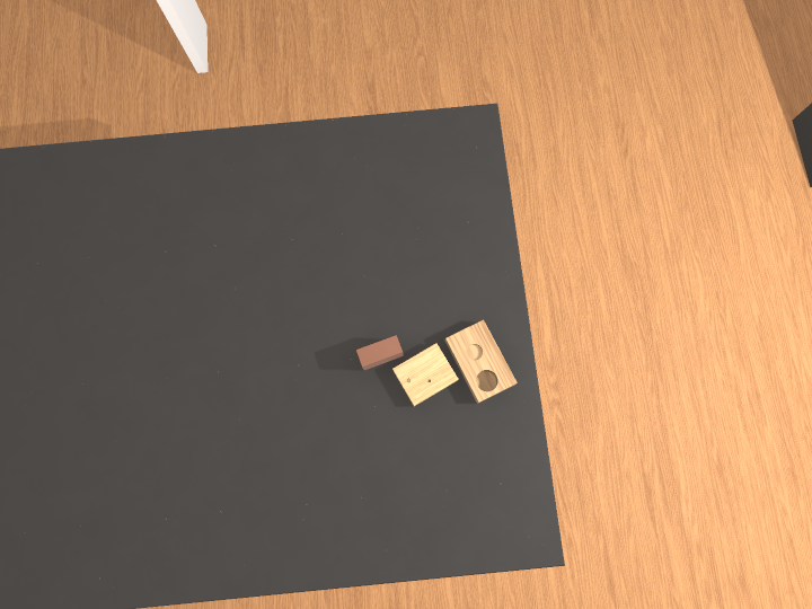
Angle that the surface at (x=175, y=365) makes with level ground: 0°
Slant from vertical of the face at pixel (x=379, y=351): 90°
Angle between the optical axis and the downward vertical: 14°
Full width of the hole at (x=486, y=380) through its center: 3.5 centimetres
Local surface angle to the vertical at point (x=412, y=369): 90°
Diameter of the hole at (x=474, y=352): 2.6 centimetres
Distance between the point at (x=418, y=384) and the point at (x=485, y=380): 10.9 centimetres
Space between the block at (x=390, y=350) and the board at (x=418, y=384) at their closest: 1.1 centimetres
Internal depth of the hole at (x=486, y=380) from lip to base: 1.9 centimetres
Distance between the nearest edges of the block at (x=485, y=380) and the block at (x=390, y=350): 7.3 centimetres
